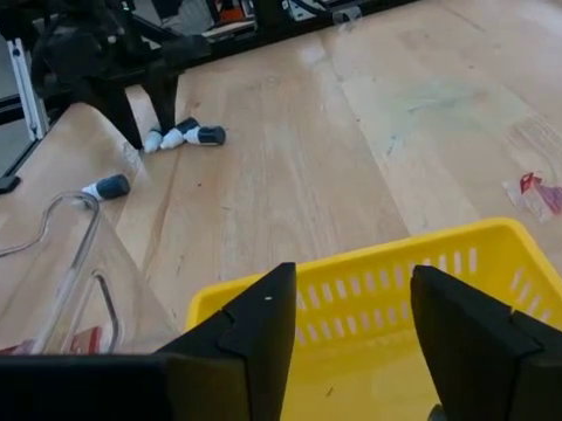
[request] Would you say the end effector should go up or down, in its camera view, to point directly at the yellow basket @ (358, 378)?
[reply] down
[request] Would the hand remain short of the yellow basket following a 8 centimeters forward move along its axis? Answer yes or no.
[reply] no
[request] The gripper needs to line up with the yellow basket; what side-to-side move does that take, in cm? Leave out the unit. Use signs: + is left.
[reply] -1
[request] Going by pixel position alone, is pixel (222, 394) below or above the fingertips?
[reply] below
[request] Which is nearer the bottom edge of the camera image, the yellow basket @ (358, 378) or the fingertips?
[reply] the yellow basket @ (358, 378)
